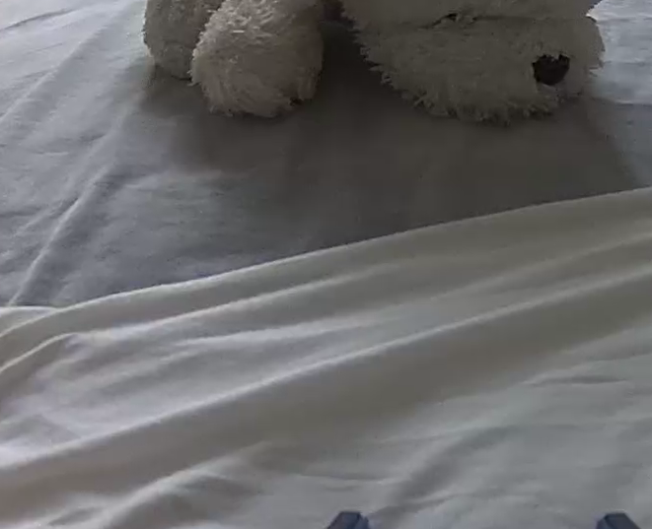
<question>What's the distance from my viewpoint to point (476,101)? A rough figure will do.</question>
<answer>Around 31 centimeters</answer>
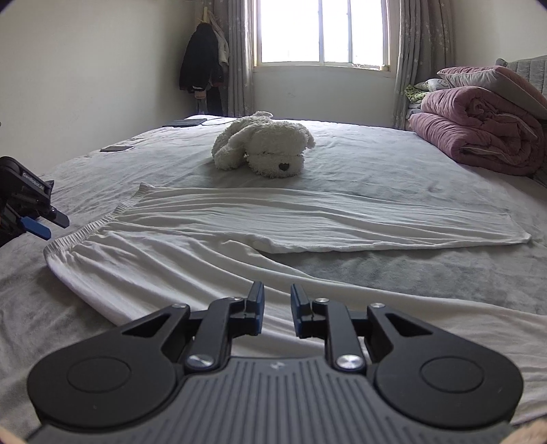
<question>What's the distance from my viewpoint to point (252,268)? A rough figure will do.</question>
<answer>Around 24 centimeters</answer>
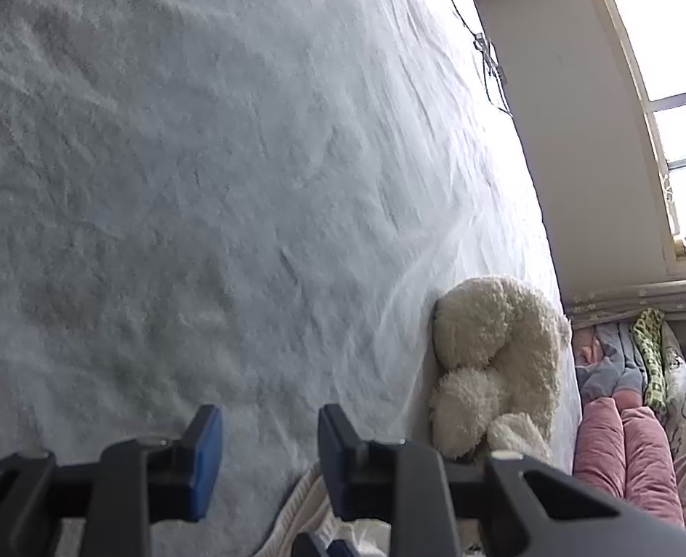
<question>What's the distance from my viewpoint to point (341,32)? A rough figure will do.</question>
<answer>Around 47 centimeters</answer>
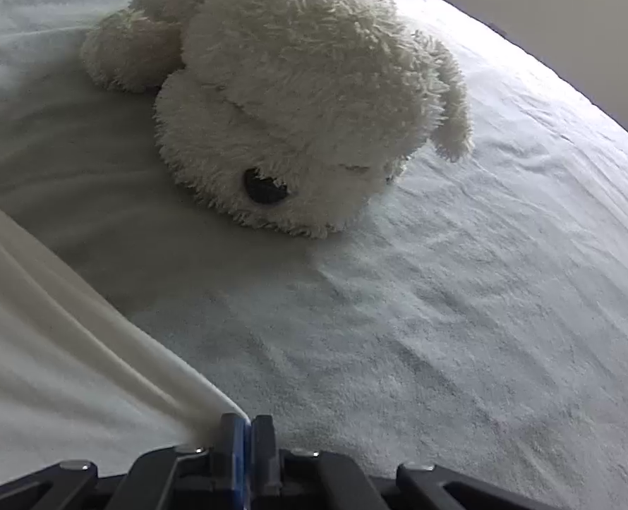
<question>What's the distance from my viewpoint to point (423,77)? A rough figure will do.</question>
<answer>Around 21 centimeters</answer>
